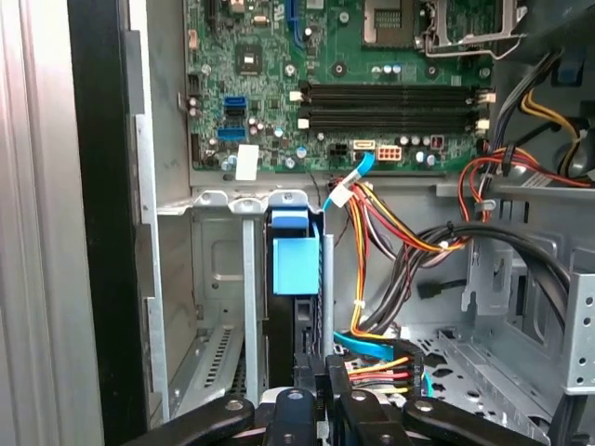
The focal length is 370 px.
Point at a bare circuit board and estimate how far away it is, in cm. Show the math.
Pixel: (319, 83)
Edges: (188, 86), (488, 86)
Apparent size = 488 - 188 = 300 px
Real size ≈ 23.9 cm
Distance from the camera = focal length × real size / apparent size = 370 × 23.9 / 300 = 29.5 cm
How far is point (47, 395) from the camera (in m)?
0.340
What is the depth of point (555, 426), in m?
0.198
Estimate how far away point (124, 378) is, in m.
0.155
